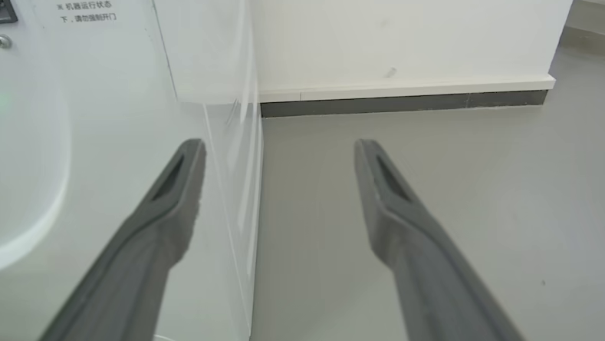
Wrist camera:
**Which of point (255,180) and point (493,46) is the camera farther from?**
Point (493,46).

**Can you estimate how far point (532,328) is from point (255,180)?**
About 455 mm.

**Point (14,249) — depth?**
About 320 mm.

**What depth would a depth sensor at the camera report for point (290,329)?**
About 554 mm.

